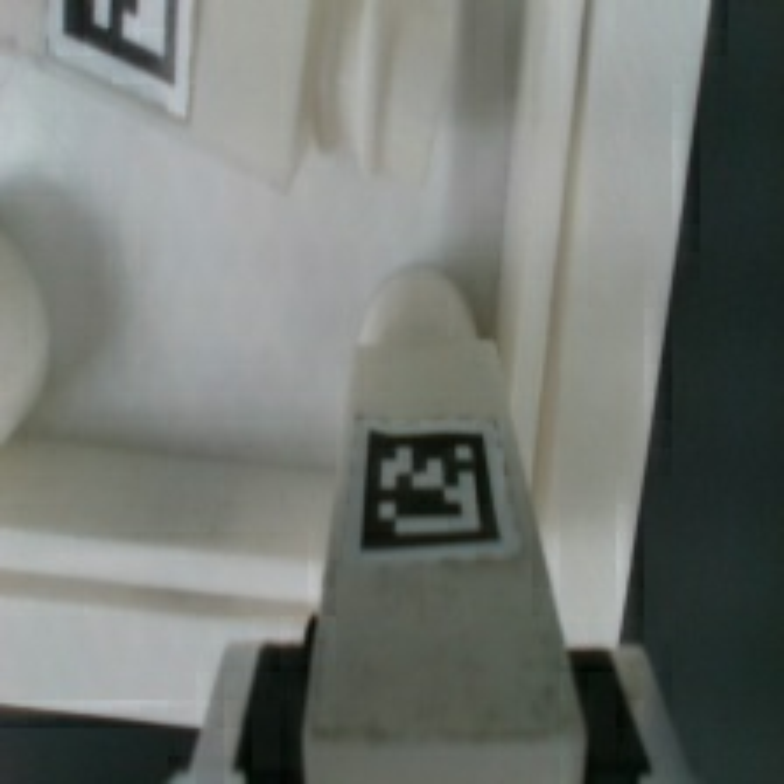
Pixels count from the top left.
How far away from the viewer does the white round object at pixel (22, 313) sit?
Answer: About 13.7 cm
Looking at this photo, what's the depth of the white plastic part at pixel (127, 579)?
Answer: About 13.5 cm
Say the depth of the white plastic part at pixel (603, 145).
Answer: About 10.9 cm
